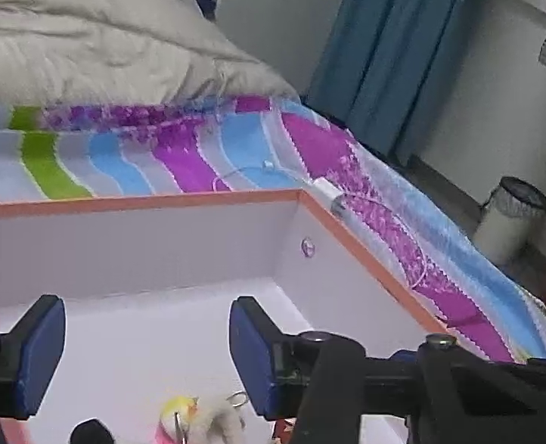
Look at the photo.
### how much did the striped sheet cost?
i can't tell the price from a photo.

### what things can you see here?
an open box, bedding, a curtain, a bin, a cable and gripper parts

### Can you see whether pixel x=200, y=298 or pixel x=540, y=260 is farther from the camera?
For pixel x=200, y=298 versus pixel x=540, y=260, the deeper object is pixel x=540, y=260.

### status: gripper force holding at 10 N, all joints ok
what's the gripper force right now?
10 N

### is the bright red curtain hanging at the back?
it's at the back, but it's blue

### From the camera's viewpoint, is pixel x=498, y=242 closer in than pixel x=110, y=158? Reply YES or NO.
NO

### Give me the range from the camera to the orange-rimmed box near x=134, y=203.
The orange-rimmed box near x=134, y=203 lies at roughly 0.47 m from the camera.

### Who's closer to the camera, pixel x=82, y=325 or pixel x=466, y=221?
In the comparison between pixel x=82, y=325 and pixel x=466, y=221, the closer to the camera is pixel x=82, y=325.

